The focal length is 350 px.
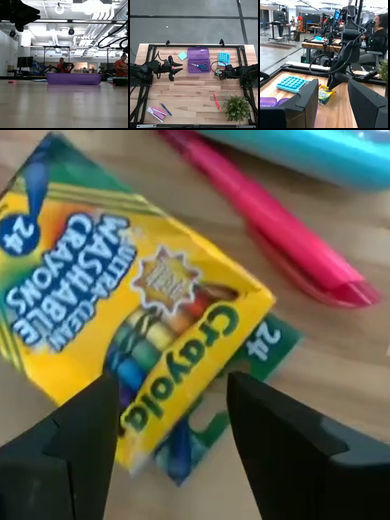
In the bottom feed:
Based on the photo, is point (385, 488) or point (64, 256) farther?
point (64, 256)

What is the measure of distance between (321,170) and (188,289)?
70mm

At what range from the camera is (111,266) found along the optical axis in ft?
0.35

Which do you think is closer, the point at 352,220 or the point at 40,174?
the point at 40,174

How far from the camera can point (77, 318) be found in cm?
10.7

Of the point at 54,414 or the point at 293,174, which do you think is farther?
the point at 293,174

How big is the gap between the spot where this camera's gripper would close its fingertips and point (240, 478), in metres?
0.06

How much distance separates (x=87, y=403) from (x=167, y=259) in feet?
0.17

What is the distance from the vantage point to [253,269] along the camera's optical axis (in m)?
0.15

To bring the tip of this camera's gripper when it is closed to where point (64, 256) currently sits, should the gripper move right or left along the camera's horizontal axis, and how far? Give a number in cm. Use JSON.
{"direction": "left", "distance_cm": 3.7}

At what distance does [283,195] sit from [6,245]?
113 mm

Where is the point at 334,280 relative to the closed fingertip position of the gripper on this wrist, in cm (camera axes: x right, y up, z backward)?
(5.8, 3.6, -3.4)

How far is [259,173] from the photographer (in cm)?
15.5

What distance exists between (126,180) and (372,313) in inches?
4.65

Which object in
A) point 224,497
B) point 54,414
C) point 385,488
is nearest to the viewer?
point 385,488

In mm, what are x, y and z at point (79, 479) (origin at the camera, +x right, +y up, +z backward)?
(-21, -28, -61)

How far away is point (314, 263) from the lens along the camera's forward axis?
0.14 meters

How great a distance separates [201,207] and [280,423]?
0.11 meters

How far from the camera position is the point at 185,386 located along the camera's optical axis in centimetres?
10.8

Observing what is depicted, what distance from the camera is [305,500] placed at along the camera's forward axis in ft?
0.22

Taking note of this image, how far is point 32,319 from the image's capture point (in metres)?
0.11

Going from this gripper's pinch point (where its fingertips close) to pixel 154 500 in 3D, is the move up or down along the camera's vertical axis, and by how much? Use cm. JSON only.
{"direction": "down", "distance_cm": 5.6}

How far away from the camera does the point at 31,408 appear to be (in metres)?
0.15

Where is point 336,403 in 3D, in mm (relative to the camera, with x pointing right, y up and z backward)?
(56, -32, -151)

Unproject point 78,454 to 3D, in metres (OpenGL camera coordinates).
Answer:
(-0.021, -0.023, -0.060)

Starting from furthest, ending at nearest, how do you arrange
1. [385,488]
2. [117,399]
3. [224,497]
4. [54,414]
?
1. [224,497]
2. [117,399]
3. [54,414]
4. [385,488]
